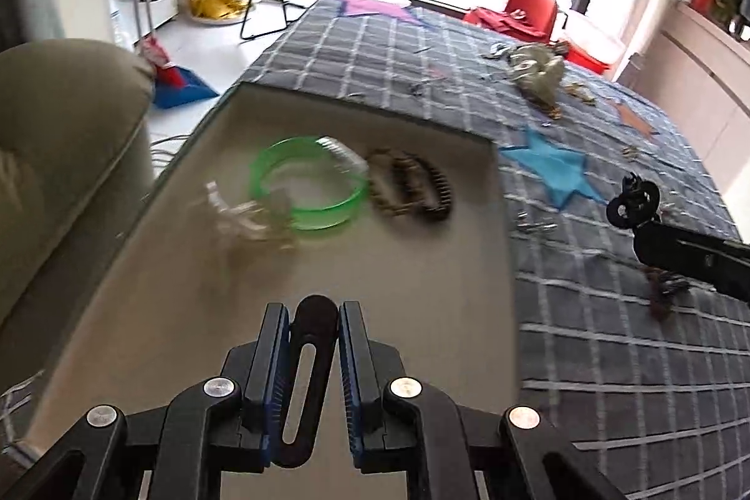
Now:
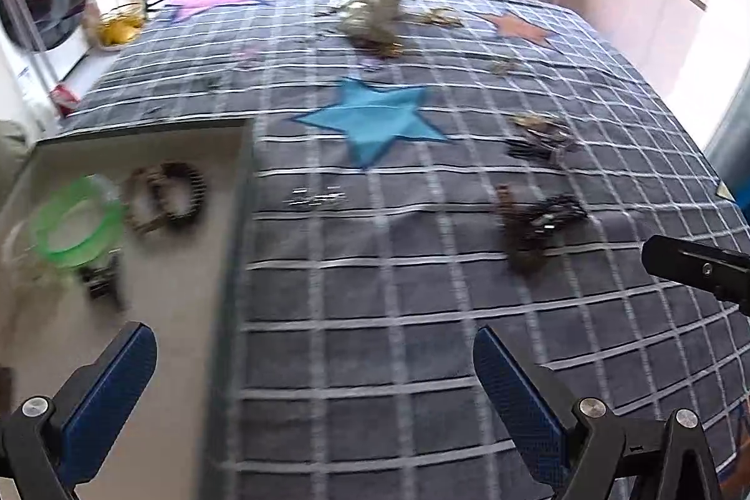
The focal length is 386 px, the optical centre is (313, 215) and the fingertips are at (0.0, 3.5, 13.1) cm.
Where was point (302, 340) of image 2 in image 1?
[540, 340]
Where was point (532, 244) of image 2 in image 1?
[664, 299]
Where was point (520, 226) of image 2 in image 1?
[657, 284]
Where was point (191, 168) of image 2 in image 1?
[430, 165]
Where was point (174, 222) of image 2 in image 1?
[427, 213]
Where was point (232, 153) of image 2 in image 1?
[479, 165]
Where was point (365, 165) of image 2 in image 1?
[559, 207]
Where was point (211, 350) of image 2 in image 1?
[514, 346]
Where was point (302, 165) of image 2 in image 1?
[515, 193]
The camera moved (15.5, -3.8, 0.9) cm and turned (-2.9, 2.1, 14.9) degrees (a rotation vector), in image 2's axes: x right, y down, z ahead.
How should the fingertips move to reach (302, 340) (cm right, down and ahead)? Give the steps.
Match in image 1: (540, 340)
Lens distortion: too large to triangulate
Depth ≈ 20.2 cm
Right of the camera ≈ -0.6 cm
Down from the camera ≈ 6.8 cm
Offset = (right, down, depth) − fingertips = (-0.6, 6.8, 20.2) − (0.0, 3.5, 13.1) = (-0.6, 3.3, 7.1) cm
Between the fingers? no
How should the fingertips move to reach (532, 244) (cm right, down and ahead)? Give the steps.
Match in image 1: (664, 299)
Lens distortion: too large to triangulate
Depth ≈ 22.1 cm
Right of the camera ≈ 14.1 cm
Down from the camera ≈ 1.9 cm
Offset = (right, down, depth) − fingertips = (14.1, 1.9, 22.1) − (0.0, 3.5, 13.1) = (14.1, -1.6, 9.0) cm
Between the fingers? no
